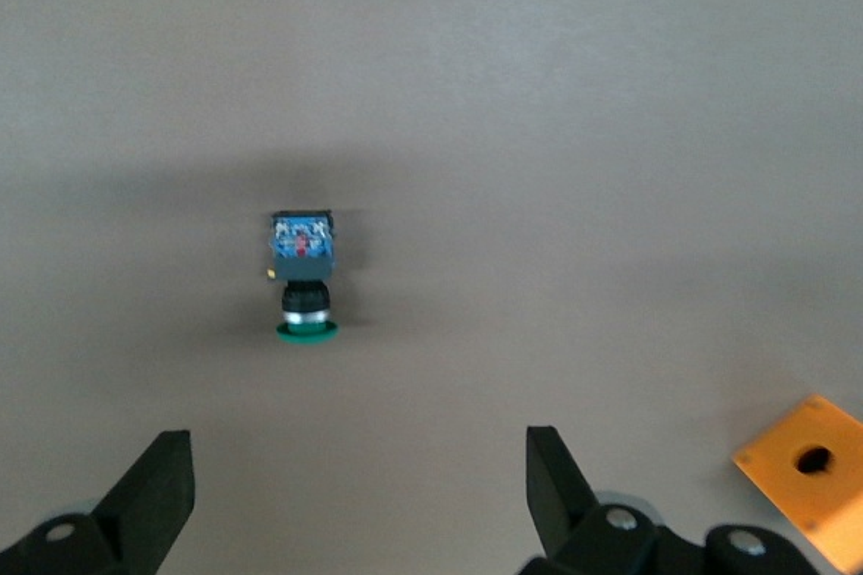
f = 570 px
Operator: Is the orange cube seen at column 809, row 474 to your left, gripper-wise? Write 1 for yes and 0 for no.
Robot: 0
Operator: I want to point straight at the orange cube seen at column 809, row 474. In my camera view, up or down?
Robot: down
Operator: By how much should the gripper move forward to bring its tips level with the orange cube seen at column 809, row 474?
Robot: 16.2 centimetres
